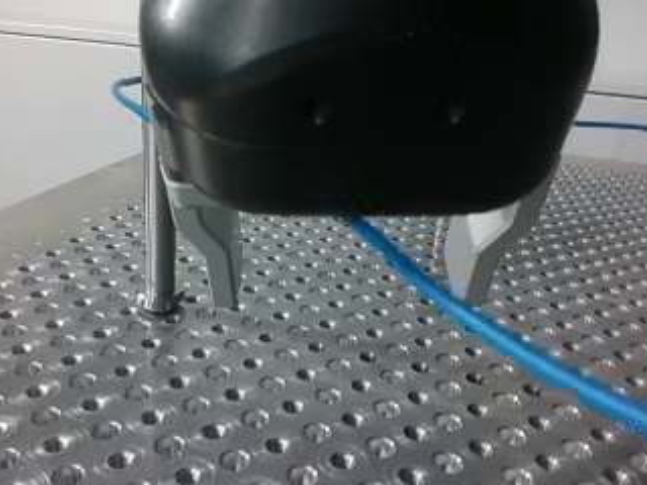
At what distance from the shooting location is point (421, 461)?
183mm

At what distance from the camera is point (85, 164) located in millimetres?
1296

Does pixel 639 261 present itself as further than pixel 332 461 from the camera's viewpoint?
Yes

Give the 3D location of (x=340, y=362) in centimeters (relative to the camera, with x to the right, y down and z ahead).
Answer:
(0.6, 4.5, 23.1)

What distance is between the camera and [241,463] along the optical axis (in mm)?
174

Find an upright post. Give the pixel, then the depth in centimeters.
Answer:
(158, 221), 23.9 centimeters

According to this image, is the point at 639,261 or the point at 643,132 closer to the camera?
the point at 639,261

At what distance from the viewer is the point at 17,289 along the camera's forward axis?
256mm

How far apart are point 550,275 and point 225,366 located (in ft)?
0.645

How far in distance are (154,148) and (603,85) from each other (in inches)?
40.87

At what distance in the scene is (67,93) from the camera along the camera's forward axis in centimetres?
124.3

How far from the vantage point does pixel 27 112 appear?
1277 millimetres

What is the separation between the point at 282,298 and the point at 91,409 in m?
0.105

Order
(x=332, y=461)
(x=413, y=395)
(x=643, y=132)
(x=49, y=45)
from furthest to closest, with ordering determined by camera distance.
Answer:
(x=49, y=45)
(x=643, y=132)
(x=413, y=395)
(x=332, y=461)

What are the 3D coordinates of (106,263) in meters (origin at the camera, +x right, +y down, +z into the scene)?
(-0.104, 0.010, 0.290)

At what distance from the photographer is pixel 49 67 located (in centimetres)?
123.0

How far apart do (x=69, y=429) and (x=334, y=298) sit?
0.133 metres

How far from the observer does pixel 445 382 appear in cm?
22.5
